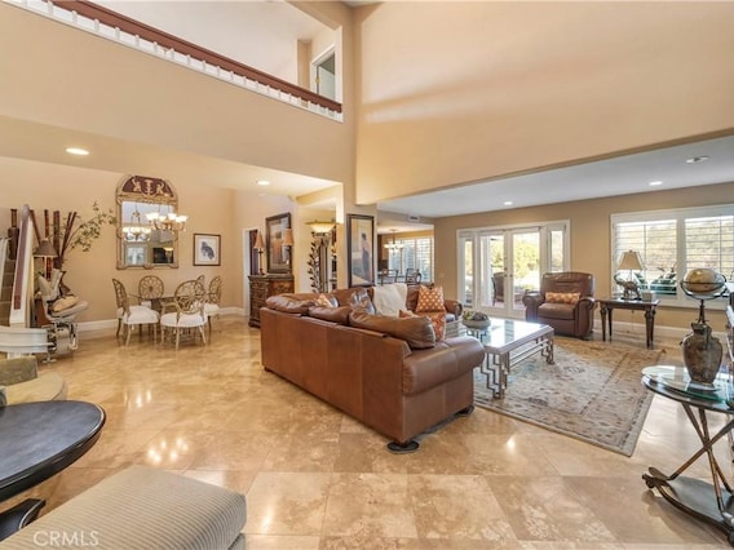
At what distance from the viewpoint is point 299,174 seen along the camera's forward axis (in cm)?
464

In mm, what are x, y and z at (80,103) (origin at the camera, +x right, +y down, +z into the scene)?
(-2632, -1571, 2947)

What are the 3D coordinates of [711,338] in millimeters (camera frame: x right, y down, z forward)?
(1928, 359, 1866)

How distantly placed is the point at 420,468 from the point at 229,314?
750 centimetres

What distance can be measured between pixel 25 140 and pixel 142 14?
3.73m

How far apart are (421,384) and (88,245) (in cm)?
732

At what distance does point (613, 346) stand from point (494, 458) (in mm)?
4080

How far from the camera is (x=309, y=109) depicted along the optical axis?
15.8ft

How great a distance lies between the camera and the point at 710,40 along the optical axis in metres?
2.51

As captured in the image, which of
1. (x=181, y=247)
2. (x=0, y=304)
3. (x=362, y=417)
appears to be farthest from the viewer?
(x=181, y=247)

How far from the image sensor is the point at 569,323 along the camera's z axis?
5594mm

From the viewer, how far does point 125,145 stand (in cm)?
330

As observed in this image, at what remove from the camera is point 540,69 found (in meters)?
3.36

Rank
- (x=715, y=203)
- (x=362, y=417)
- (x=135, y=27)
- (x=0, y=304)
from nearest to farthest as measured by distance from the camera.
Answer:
1. (x=362, y=417)
2. (x=135, y=27)
3. (x=0, y=304)
4. (x=715, y=203)

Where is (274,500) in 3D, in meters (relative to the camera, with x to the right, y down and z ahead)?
(-0.53, 1.28, 1.85)

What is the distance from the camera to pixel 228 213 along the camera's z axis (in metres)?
8.40

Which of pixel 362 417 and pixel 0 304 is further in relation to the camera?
pixel 0 304

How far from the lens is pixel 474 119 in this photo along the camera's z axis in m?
3.91

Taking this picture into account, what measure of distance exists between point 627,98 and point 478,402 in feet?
9.86

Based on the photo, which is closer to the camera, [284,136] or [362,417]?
[362,417]

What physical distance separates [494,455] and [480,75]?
3.93m

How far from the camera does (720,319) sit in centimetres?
531

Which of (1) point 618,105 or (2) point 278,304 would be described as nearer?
(1) point 618,105
